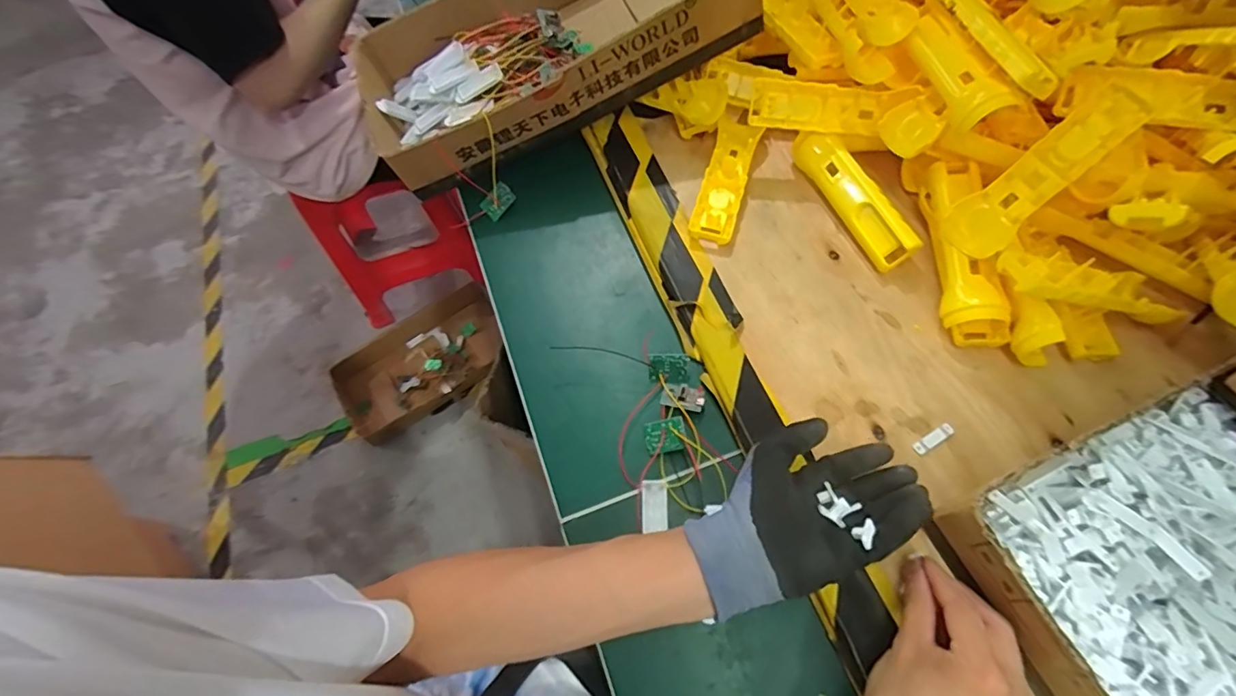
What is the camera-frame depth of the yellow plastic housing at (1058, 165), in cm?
43.6
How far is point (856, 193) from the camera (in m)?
0.50
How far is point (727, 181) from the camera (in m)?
0.53
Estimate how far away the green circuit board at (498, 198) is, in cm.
56.5
